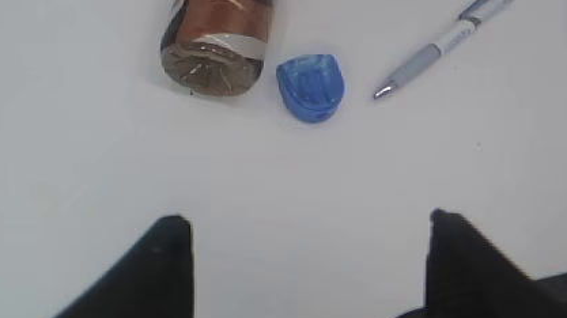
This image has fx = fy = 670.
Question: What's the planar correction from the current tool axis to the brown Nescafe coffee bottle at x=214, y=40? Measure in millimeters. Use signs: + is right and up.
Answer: -49, -30

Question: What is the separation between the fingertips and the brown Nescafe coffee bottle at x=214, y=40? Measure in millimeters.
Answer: 243

